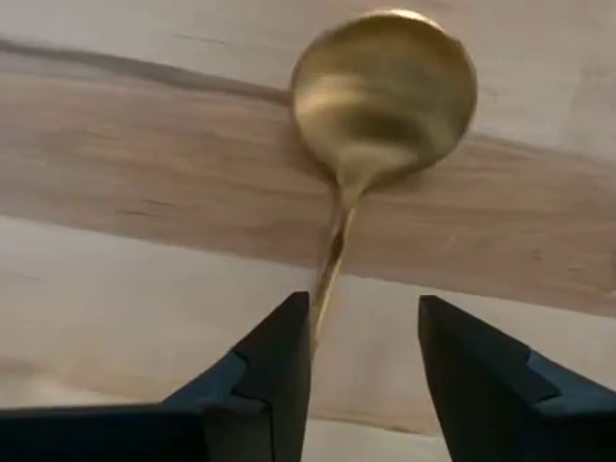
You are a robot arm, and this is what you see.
nearer of pixel (x=443, y=39) and pixel (x=375, y=277): Pixel (x=443, y=39).
3D dist pixel (x=208, y=138) to pixel (x=558, y=308): 10.9 centimeters.
distance from camera to pixel (x=558, y=308): 12.6 centimeters.
camera depth of pixel (x=29, y=244): 11.7 centimeters.
viewer distance to pixel (x=208, y=138): 10.8 centimeters.
